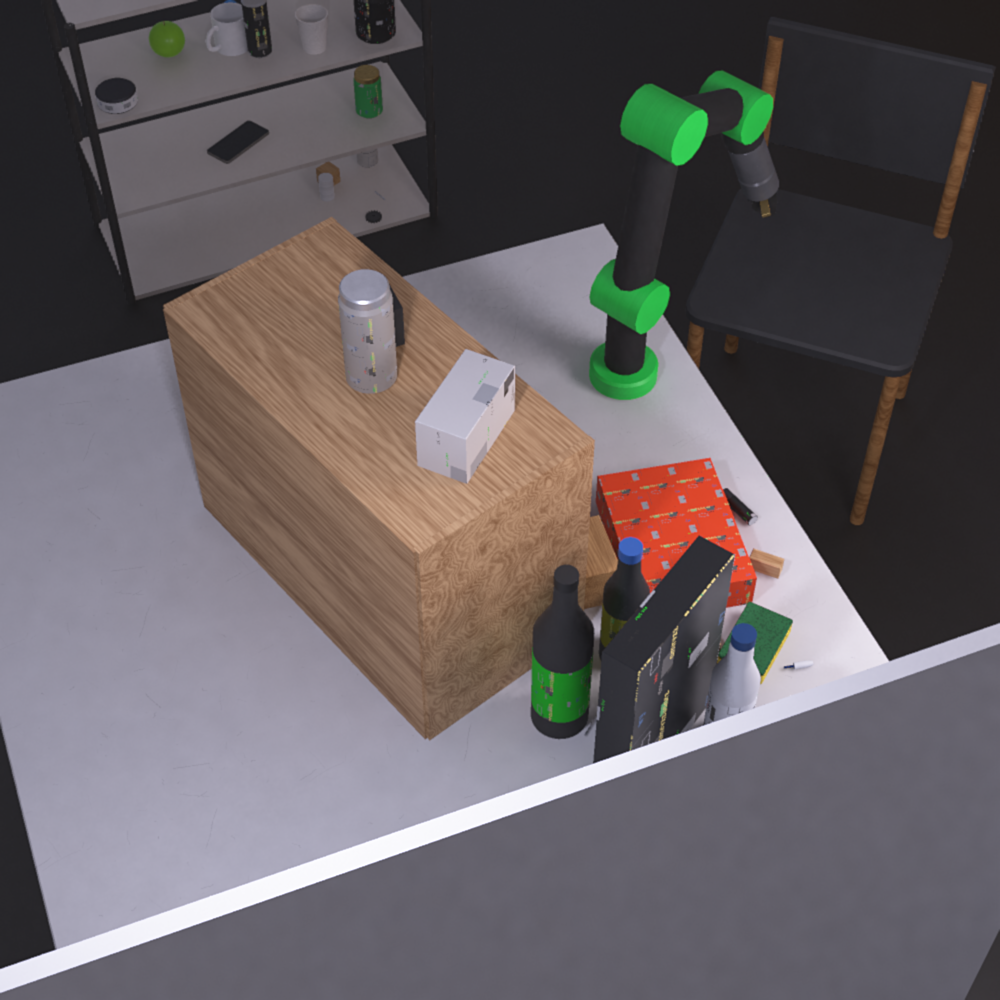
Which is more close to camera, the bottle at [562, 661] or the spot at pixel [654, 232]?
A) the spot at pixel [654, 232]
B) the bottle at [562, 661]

B

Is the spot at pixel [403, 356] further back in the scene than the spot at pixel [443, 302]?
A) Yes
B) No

B

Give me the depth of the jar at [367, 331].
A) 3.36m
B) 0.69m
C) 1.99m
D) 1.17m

C

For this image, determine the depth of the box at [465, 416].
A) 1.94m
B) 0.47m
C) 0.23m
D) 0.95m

A

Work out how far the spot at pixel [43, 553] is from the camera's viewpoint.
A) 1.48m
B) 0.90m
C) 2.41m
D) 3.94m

C

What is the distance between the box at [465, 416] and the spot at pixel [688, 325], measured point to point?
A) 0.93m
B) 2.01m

B

